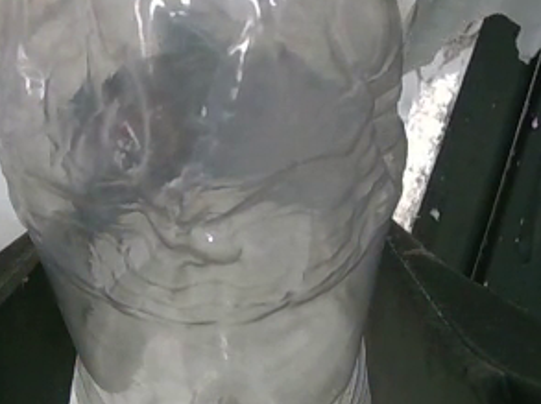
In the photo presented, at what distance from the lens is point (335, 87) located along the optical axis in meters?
0.08

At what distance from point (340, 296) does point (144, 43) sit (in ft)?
0.15

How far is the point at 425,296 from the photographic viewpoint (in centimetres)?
9.7

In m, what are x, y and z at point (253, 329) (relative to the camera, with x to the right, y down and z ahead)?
(-0.002, 0.016, 0.094)

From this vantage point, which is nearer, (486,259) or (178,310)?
(178,310)

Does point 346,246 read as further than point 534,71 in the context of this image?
No

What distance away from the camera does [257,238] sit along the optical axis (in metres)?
0.08

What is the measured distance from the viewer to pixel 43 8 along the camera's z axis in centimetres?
7.4

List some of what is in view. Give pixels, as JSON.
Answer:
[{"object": "clear bottle", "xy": [196, 106]}]

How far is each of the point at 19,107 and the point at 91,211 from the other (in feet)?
0.05

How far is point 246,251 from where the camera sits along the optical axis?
0.08 metres

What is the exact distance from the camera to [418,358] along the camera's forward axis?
9.2 centimetres

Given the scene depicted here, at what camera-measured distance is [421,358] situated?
3.55 inches

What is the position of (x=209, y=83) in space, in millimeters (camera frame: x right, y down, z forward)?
(-6, -12, 72)

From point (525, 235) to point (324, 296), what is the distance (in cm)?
26.9

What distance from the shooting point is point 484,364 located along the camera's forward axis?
0.07 metres

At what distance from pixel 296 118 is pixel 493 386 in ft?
0.10

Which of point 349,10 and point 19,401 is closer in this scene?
point 349,10
